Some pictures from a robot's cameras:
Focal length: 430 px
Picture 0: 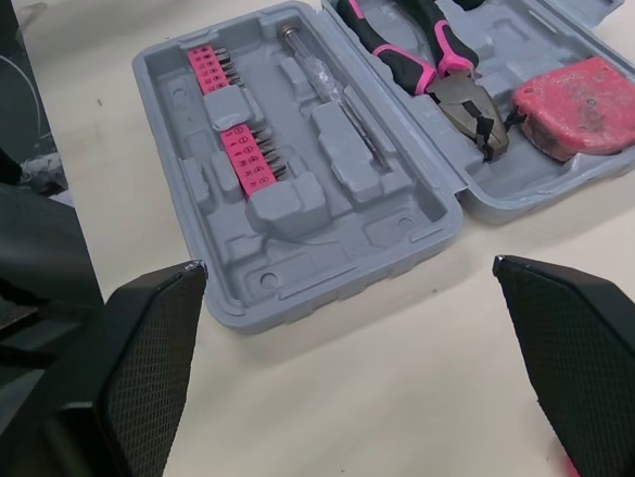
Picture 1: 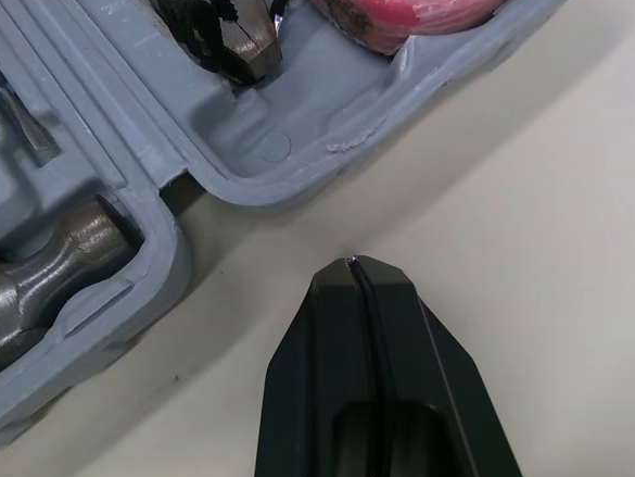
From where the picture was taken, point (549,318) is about 9.6 centimetres away.
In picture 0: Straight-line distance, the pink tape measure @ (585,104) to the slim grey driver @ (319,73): 13.9 centimetres.
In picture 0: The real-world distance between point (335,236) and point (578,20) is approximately 19.3 centimetres.
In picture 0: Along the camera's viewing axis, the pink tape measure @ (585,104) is 20.9 centimetres out.
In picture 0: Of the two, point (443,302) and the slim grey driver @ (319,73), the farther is the slim grey driver @ (319,73).
